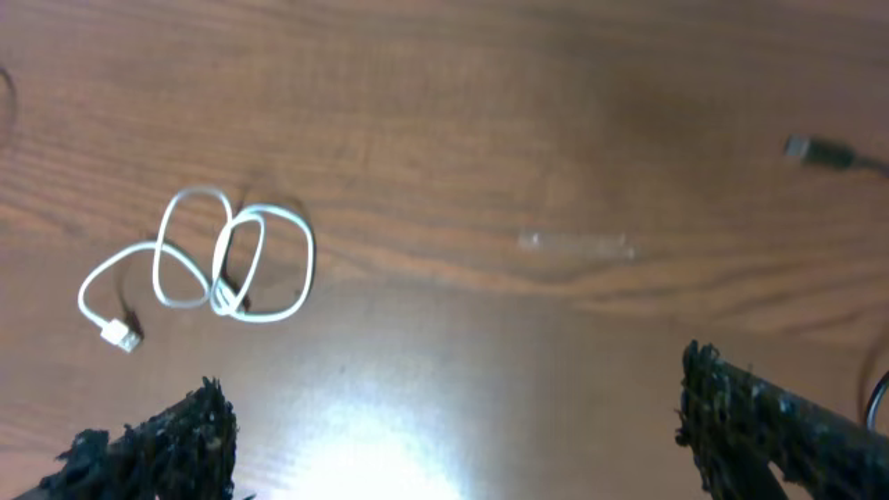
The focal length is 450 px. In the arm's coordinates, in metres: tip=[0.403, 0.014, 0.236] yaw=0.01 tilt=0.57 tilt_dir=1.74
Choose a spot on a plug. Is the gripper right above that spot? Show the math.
Plug: pixel (118, 335)
Where the gripper would land: (476, 339)
Offset right in the picture ≈ -0.284 m
Offset up in the picture ≈ 0.000 m
Picture right, in the arm's axes = (cos(yaw), sin(yaw)) = (cos(0.01), sin(0.01)) = (1.000, 0.010)
Picture up, in the arm's axes = (-sin(yaw), cos(yaw)) = (-0.010, 1.000)
Move = offset right × picture right + offset up × picture up = -0.284 × (1.000, 0.010) + 0.000 × (-0.010, 1.000) = (-0.284, -0.003) m
New position = tip + move = (0.403, 0.014) + (-0.284, -0.003) = (0.119, 0.011) m
Distance to move = √((-0.284)² + (-0.003)²) = 0.284 m
Lined up (within 0.02 m)? 0.284 ≥ 0.02, so no
